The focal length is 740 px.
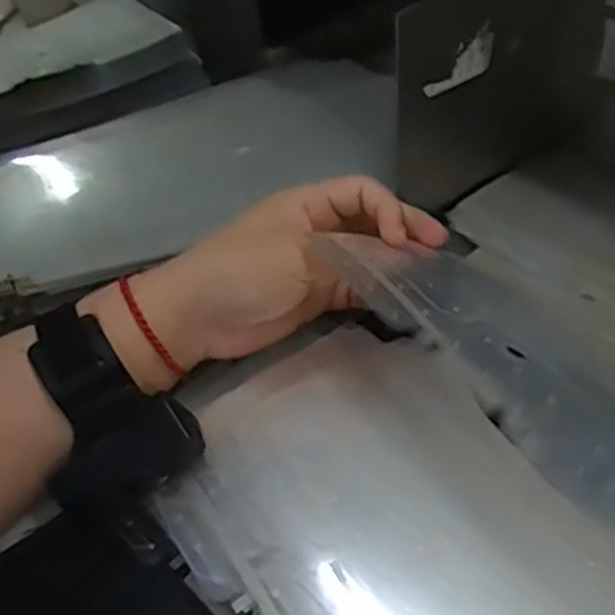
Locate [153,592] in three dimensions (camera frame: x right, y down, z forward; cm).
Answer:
(-7.4, 13.8, 35.8)

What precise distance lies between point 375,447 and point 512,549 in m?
0.077

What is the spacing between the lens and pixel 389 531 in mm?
329

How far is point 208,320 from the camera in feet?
1.243

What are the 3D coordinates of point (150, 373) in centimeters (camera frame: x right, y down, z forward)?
(-8.0, 3.3, 37.6)

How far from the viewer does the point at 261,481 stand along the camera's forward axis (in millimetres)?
352

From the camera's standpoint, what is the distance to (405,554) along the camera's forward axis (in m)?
0.321

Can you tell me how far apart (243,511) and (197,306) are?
0.338 ft

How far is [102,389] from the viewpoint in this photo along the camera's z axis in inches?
14.13

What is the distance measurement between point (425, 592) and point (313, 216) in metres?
0.190

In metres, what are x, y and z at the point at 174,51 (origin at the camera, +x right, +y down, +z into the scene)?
(-0.111, -0.212, 0.614)

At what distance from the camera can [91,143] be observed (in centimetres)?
52.2

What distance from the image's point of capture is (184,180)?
1.626ft

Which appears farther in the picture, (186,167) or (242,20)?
(242,20)

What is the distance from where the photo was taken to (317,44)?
703 mm

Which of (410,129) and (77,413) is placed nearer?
(77,413)

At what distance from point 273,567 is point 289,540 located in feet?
0.047

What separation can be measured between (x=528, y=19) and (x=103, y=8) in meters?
0.351

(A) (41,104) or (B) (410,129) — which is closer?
(B) (410,129)

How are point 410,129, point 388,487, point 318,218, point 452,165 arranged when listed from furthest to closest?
point 452,165, point 410,129, point 318,218, point 388,487

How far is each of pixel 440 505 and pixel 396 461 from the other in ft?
0.098

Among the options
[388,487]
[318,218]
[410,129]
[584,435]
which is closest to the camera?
[584,435]

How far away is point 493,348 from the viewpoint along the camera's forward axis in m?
0.310
